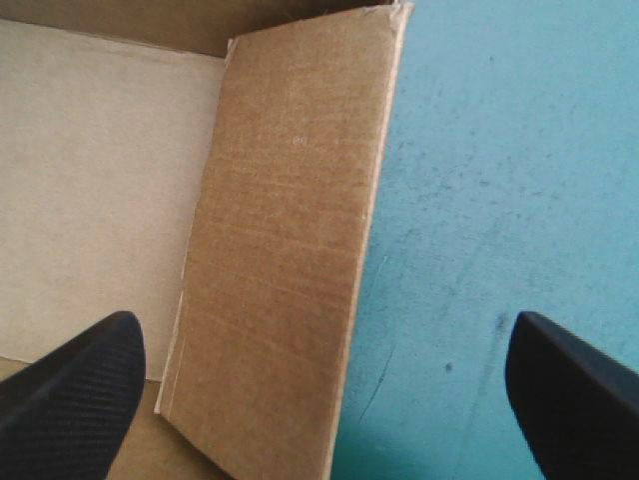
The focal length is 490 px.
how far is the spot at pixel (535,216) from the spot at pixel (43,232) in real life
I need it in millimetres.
I get 266 millimetres.
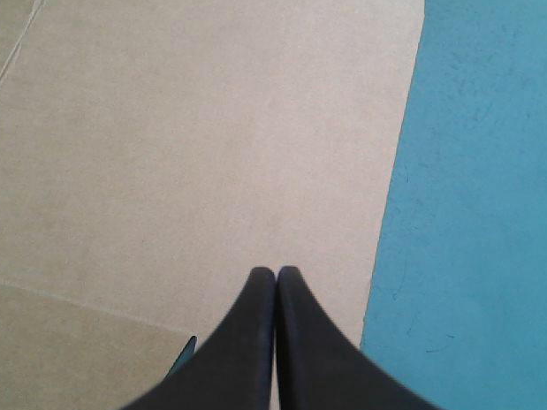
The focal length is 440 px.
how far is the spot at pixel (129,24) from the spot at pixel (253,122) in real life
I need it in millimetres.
I get 119 millimetres.
